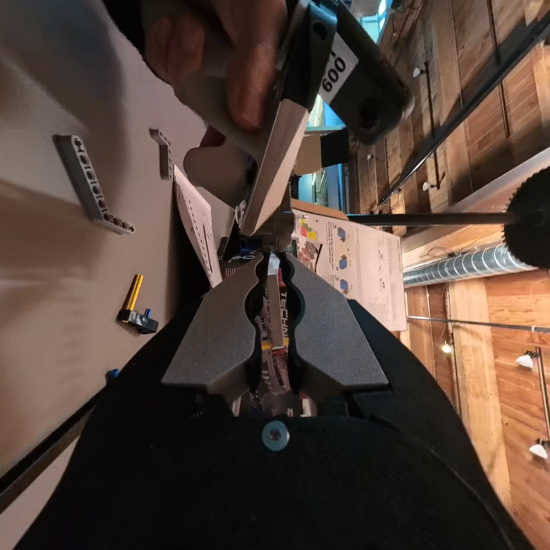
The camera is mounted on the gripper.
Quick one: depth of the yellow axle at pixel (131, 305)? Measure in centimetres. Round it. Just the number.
17
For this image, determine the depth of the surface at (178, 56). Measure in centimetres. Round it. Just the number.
12
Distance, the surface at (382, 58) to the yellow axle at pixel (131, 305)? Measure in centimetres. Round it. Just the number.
25
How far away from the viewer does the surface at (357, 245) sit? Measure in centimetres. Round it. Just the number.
60
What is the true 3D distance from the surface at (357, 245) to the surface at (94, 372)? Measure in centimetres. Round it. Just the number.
58
